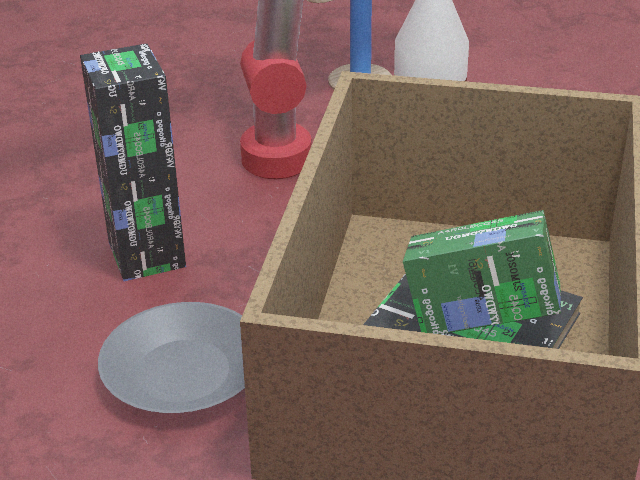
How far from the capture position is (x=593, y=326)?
1.091m

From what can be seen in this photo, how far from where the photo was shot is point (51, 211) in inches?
49.92

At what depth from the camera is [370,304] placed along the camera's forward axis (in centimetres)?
112.3

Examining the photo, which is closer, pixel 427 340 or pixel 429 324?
pixel 427 340

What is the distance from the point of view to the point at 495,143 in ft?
3.806

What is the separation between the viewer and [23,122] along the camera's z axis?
142.8cm

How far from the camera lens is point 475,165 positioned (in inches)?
46.46

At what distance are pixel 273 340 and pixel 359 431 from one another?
0.346 ft

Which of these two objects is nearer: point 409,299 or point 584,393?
point 584,393

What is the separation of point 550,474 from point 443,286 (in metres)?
0.203

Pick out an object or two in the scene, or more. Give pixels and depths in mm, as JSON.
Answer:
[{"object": "plate", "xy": [175, 358], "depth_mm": 1063}]

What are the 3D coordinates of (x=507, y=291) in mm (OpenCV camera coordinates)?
(163, 45, 996)

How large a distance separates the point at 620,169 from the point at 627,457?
1.271ft

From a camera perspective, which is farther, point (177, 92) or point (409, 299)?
point (177, 92)

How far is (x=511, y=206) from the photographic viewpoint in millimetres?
1200

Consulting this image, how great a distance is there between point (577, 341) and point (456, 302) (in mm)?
144

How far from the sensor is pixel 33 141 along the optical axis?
1390 mm

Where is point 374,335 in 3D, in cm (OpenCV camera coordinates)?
(4.0, 6.9, 83.2)
